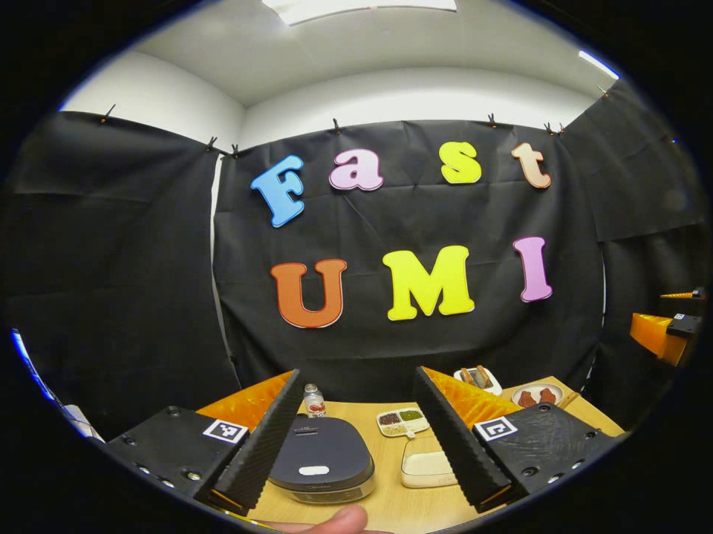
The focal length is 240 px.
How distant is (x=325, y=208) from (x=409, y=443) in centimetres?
96.1

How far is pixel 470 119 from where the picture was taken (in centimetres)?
86.7

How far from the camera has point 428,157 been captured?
0.874m

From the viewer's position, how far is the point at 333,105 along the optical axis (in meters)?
1.207

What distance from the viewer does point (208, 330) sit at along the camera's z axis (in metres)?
0.817

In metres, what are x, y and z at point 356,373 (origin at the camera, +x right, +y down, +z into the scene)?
(-0.001, 0.443, 0.790)

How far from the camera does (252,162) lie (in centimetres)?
96.1

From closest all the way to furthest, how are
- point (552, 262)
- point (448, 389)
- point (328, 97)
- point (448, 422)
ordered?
point (448, 422)
point (448, 389)
point (552, 262)
point (328, 97)

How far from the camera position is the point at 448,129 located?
0.862 metres

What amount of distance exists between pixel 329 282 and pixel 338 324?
7.04 inches

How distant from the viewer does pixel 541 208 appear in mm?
724

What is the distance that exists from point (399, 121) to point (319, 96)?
831 millimetres

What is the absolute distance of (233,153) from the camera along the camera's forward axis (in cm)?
95.4

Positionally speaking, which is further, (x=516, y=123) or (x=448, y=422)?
(x=516, y=123)

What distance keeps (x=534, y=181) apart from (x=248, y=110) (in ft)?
6.868

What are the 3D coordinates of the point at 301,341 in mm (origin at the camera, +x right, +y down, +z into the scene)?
(-210, 323, 851)

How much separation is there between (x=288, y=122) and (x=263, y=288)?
129.3 centimetres

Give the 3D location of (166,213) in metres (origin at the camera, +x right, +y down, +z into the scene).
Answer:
(-0.734, -0.235, 0.675)

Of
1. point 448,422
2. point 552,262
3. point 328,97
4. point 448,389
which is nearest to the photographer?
point 448,422

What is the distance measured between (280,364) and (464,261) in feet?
2.744

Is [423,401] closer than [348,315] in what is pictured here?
Yes

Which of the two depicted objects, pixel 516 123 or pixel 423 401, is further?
pixel 516 123

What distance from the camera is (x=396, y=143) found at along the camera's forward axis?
36.13 inches
